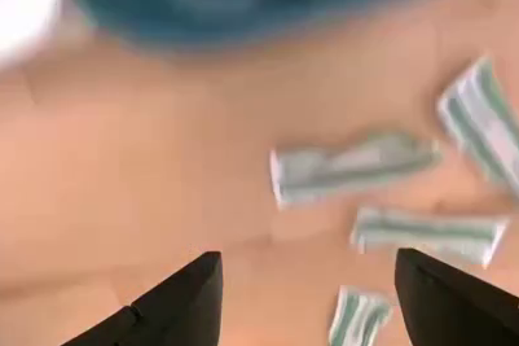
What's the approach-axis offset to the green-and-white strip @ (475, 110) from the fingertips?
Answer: ~4.4 in
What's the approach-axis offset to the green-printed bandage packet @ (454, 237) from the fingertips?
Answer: ~4.3 in
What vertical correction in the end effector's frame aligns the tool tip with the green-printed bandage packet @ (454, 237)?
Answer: 1.8 in down
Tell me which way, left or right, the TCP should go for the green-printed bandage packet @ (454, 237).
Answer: Right
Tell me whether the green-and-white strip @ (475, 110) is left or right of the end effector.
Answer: Right
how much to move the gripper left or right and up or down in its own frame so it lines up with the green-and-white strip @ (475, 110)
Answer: 3.7 in right, 0.9 in up
